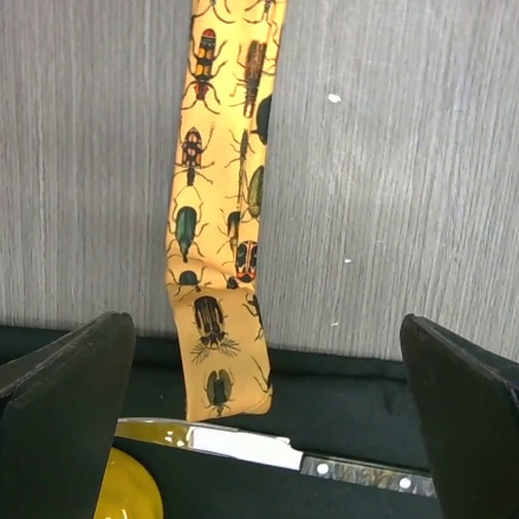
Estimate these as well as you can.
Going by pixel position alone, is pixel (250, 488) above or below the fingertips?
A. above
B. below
B. below

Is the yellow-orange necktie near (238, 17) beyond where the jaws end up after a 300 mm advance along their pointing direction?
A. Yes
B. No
B. No

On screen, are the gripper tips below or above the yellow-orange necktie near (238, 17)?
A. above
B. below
B. below

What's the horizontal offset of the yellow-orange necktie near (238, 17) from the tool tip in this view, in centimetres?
1.4 cm to the left

